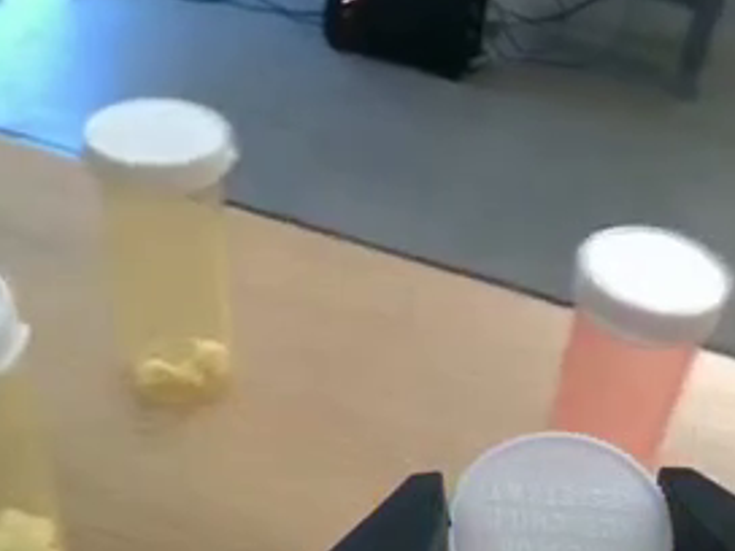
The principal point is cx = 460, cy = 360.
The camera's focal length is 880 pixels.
x, y, z in mm of the yellow medicine bottle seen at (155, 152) relative to the camera (x right, y down, z forward)?
(-59, -37, 158)
